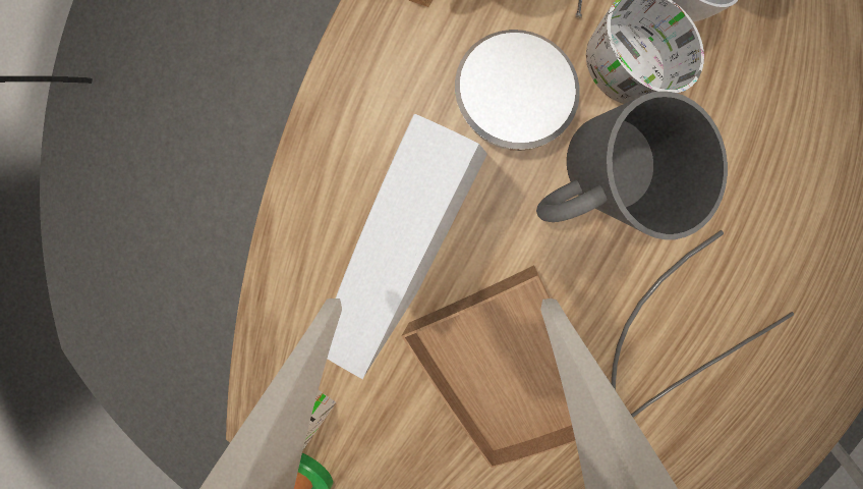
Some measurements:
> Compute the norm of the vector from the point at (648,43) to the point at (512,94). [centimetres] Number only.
13.5
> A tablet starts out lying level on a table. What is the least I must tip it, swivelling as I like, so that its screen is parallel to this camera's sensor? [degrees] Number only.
17
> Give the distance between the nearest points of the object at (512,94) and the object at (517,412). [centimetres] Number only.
9.0
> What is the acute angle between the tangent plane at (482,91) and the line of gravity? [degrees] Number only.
90
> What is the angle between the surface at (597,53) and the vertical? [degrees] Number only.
1
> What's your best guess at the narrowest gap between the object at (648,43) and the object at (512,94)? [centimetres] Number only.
1.9
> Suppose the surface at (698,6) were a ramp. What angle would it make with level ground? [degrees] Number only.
89
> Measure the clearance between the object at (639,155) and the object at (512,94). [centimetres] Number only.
1.0
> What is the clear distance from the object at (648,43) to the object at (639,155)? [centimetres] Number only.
1.0
